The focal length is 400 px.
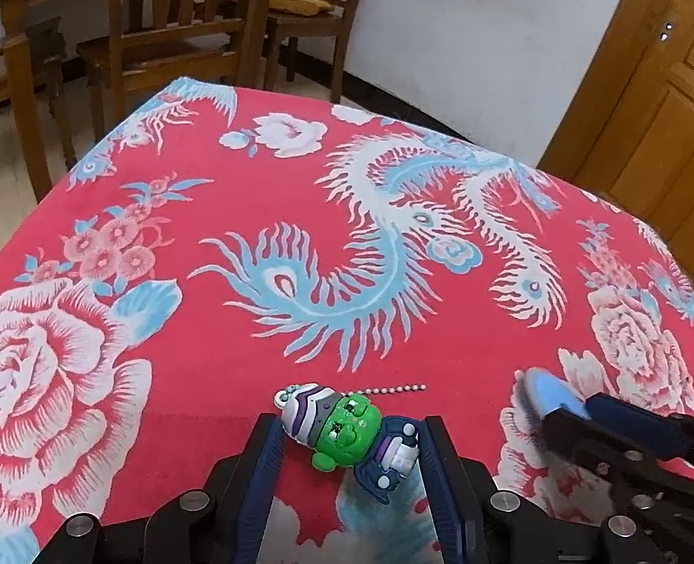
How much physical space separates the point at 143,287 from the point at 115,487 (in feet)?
0.304

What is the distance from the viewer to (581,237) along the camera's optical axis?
29.8cm

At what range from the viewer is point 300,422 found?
0.115 meters

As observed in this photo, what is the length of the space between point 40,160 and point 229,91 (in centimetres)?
86.1

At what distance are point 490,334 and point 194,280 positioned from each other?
150 mm

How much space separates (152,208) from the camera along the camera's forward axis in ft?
0.681

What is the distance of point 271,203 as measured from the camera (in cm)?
23.0

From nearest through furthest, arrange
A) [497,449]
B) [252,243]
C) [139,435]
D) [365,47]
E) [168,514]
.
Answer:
[168,514]
[139,435]
[497,449]
[252,243]
[365,47]

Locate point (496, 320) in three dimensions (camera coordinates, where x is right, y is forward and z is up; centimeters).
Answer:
(8.1, 20.5, -2.0)

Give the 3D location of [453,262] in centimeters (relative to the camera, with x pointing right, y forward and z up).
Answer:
(6.2, 22.9, 1.2)

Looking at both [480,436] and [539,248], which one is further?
[539,248]

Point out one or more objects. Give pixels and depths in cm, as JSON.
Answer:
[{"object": "green-faced toy keychain", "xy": [347, 439], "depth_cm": 10.9}, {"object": "round tabletop", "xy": [209, 242], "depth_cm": 19.8}]

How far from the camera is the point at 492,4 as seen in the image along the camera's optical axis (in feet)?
3.674

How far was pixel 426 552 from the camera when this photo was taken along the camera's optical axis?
117mm

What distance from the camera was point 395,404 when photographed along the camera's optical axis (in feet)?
0.518

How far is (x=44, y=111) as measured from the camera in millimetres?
1354

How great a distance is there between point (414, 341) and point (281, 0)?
167.0cm

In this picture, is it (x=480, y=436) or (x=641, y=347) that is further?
(x=641, y=347)
